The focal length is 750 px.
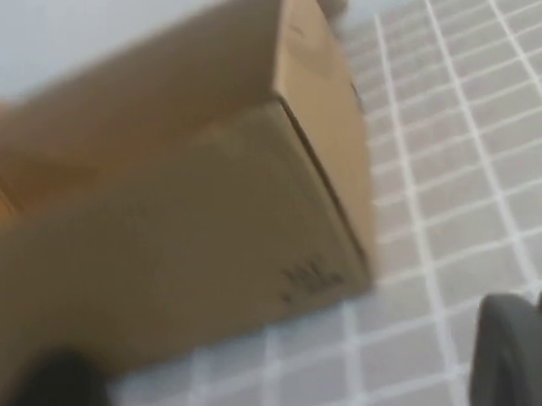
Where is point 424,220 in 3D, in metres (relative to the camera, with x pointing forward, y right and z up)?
(0.462, 0.092, -0.011)

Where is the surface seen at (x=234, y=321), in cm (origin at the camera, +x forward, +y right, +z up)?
(45.8, -2.2, -7.2)

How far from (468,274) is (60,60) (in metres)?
0.559

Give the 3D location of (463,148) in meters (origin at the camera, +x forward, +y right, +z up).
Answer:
(0.504, 0.126, 0.036)

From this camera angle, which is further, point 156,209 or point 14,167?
point 14,167

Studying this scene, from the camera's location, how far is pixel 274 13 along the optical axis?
1.850 ft

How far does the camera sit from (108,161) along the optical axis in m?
0.639

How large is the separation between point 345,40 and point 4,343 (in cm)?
44.3

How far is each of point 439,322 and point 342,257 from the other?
0.067 meters

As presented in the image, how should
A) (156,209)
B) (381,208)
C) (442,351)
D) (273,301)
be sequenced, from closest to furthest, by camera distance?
(442,351) → (156,209) → (273,301) → (381,208)

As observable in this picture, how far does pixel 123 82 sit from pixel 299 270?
0.252 m

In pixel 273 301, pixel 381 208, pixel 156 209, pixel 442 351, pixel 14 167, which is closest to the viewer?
pixel 442 351

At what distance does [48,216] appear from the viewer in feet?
1.365

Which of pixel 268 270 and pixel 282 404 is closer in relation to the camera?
pixel 282 404

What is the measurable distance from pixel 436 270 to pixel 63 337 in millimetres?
232

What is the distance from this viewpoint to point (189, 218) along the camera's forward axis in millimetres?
414

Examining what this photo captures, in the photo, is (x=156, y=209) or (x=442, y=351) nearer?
(x=442, y=351)

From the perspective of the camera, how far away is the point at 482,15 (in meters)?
0.654

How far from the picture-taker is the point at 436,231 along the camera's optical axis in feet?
1.470

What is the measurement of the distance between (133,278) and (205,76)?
212 millimetres

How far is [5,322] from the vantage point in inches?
18.32

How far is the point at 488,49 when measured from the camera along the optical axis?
1.966ft

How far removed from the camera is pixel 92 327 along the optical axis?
0.465m
